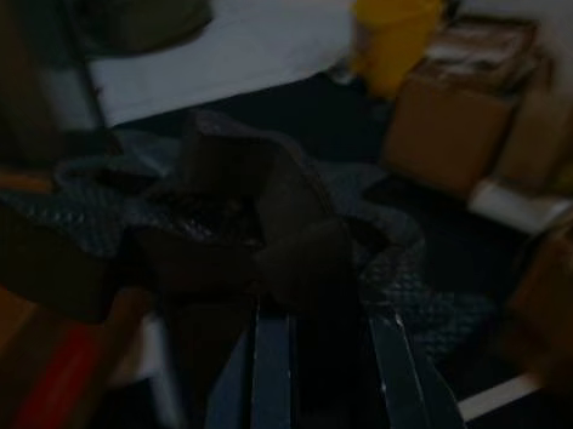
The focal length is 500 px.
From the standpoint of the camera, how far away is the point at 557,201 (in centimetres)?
102.3

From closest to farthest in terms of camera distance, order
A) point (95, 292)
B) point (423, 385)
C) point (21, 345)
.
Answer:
point (423, 385), point (95, 292), point (21, 345)

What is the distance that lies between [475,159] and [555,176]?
0.16 metres

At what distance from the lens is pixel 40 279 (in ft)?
0.36

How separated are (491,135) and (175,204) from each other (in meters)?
1.07

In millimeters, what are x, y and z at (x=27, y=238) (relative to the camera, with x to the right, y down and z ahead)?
(-56, 5, 106)

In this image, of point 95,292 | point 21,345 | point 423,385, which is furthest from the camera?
point 21,345

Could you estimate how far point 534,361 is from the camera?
0.85 m

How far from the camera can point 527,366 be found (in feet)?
2.84

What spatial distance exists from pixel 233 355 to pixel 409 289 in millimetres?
41

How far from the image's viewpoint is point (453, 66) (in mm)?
1108

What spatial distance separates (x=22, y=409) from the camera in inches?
15.95

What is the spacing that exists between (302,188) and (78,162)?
0.214 feet

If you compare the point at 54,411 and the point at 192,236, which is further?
the point at 54,411

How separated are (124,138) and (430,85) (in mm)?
1087

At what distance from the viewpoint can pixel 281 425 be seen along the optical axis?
0.224 feet

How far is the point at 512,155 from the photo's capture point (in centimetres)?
105.1

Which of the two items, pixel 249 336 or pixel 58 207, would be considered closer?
pixel 249 336

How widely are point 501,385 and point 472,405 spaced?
0.07 meters

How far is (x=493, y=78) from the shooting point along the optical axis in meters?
1.06

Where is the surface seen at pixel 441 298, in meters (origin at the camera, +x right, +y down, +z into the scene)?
(0.032, 0.018, 0.104)

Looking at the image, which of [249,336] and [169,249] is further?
[169,249]

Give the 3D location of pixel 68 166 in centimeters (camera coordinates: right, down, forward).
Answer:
(-5.7, -1.2, 13.0)
